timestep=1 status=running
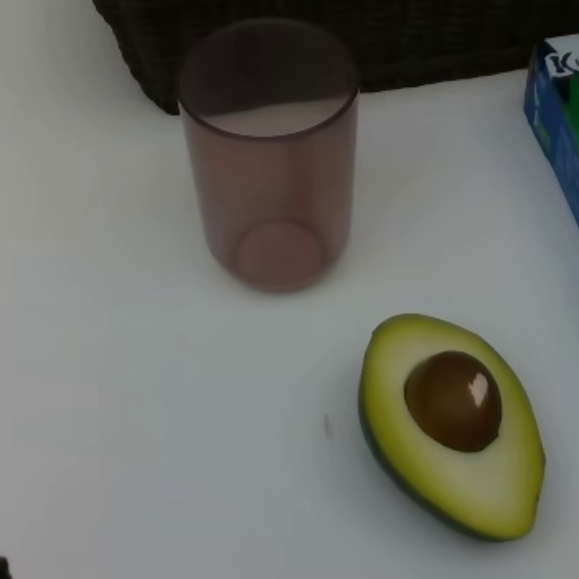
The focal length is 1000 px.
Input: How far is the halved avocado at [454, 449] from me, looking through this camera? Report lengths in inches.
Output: 14 in
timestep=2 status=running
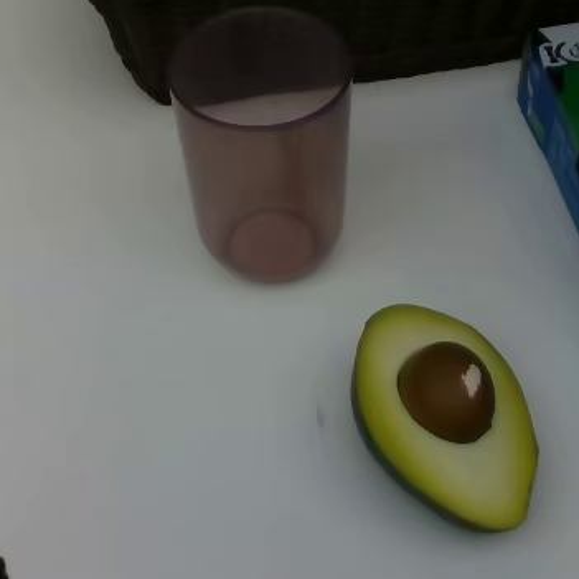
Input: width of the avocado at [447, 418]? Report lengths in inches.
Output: 3 in
